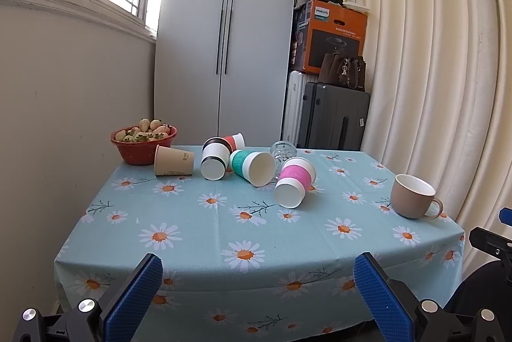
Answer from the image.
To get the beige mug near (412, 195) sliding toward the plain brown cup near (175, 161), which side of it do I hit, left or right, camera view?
Right
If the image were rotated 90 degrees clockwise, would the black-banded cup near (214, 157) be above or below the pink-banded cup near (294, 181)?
Above
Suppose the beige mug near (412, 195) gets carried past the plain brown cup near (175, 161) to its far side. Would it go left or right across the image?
Left
